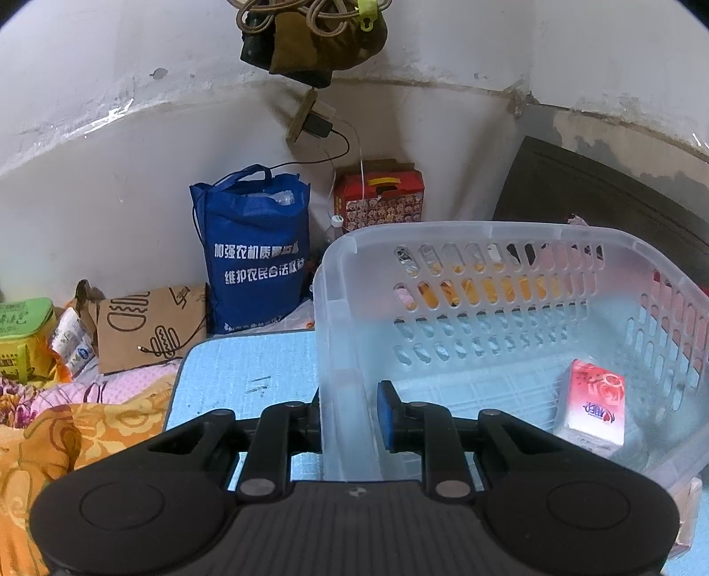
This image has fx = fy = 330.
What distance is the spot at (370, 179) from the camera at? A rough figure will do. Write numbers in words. eighty-five centimetres
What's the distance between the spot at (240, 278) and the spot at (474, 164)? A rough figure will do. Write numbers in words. eighty-six centimetres
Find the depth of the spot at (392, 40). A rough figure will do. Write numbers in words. sixty-four centimetres
